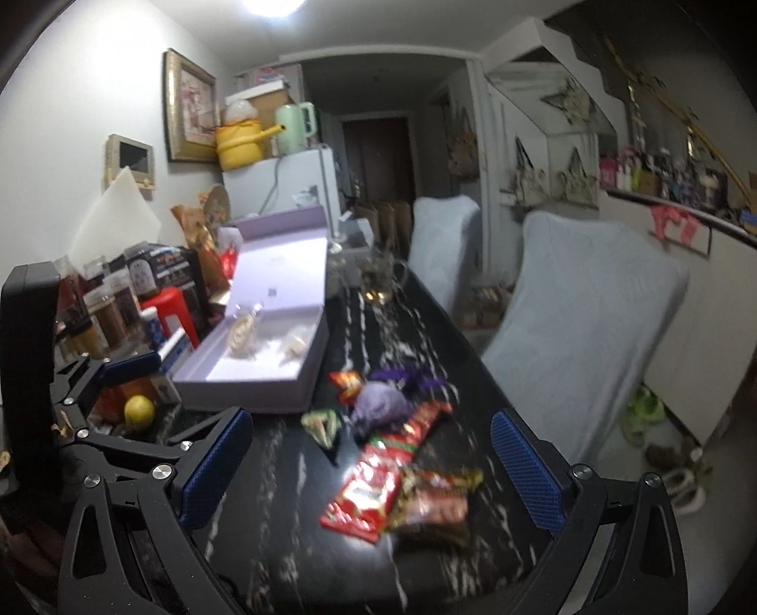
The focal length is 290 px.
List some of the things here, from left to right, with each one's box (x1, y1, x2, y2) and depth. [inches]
- brown wrapped snack: [171, 205, 229, 295]; 21.4 in
- lavender gift box: [173, 206, 329, 413]; 23.7 in
- yellow pot: [215, 120, 286, 171]; 38.4 in
- red snack packet: [220, 247, 238, 280]; 29.1 in
- green electric kettle: [275, 102, 317, 155]; 40.5 in
- green wrapped candy: [301, 410, 341, 450]; 12.8 in
- red snack packet: [320, 401, 452, 544]; 9.3 in
- glass cup: [326, 242, 346, 299]; 27.1 in
- red snack packet: [329, 371, 365, 406]; 15.0 in
- purple wrapped candy: [351, 382, 415, 439]; 13.0 in
- glass cup: [361, 252, 394, 306]; 25.0 in
- purple wrapped candy: [370, 364, 447, 397]; 15.5 in
- brown wrapped snack: [387, 466, 483, 547]; 8.0 in
- gray covered chair: [408, 196, 481, 314]; 35.3 in
- gray covered chair: [483, 211, 688, 463]; 17.5 in

